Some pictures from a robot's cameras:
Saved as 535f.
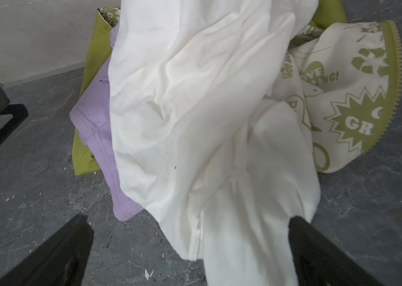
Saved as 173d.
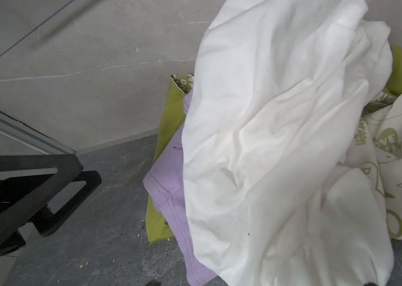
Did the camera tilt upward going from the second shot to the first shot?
No.

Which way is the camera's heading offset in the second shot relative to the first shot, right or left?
Left.

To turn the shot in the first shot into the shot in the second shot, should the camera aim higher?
Yes.

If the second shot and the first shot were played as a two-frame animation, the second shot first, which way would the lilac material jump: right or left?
Left.

